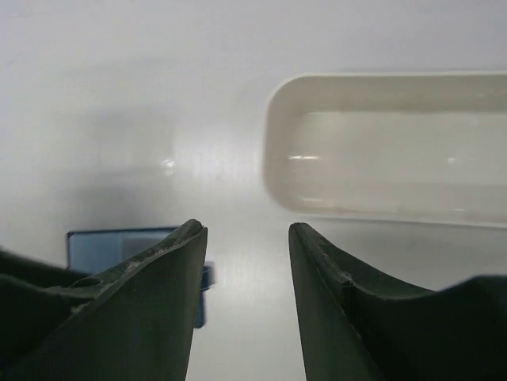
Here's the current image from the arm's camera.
Q1. If I'm looking through this camera, how far away is the long white tray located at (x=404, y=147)?
A1. 27.6 centimetres

Q2. For alignment with the long white tray, would you move the gripper left or right?
A2. Right

